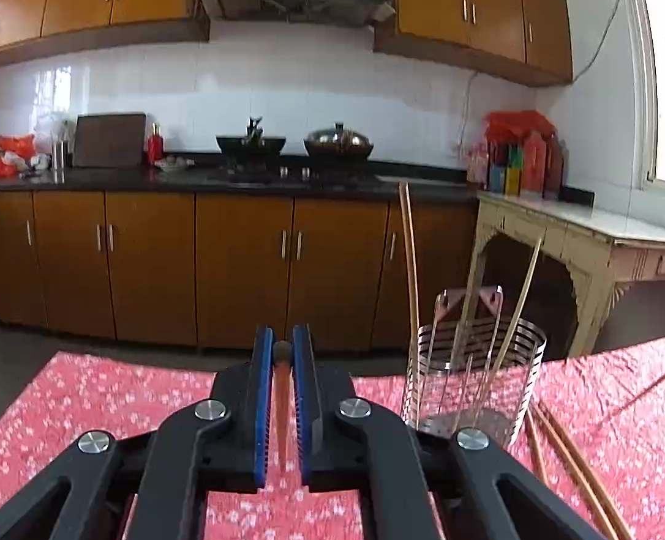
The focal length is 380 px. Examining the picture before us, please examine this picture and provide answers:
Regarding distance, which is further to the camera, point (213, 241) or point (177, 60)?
point (177, 60)

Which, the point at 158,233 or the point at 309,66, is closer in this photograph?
the point at 158,233

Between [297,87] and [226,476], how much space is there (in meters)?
1.980

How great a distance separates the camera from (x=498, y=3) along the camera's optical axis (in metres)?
1.440

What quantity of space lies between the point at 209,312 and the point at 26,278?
2.948 ft

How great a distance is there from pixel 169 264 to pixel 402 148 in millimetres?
1345

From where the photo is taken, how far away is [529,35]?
151.8cm

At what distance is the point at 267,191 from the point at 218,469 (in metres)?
1.365

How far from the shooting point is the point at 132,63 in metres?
1.585

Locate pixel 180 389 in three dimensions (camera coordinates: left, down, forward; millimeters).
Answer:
(179, 149, 416)

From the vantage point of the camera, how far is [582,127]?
165.2 centimetres

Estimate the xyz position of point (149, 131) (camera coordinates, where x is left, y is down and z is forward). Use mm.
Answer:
(947, -720, 1712)

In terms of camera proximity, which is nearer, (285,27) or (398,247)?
(398,247)

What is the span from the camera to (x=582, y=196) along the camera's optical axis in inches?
66.16

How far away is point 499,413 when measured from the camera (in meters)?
0.405

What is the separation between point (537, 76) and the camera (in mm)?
1709

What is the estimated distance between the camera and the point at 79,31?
1.185m

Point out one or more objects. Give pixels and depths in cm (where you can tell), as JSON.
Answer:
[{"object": "wire utensil holder", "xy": [472, 376]}, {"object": "bamboo chopstick", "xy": [282, 413]}, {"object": "red flowered cloth", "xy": [52, 431], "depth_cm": 28.9}]
